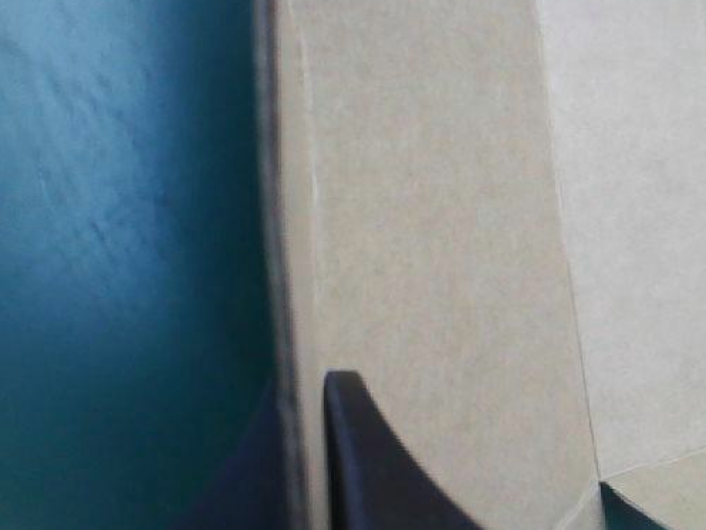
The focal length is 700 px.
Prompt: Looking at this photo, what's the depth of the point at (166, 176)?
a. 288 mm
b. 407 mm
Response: a

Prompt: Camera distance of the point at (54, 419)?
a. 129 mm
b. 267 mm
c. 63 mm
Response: b

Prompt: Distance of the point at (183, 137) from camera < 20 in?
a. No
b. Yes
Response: b

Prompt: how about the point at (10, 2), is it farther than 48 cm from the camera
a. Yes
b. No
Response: b

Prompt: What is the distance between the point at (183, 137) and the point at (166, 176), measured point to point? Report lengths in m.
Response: 0.019 m

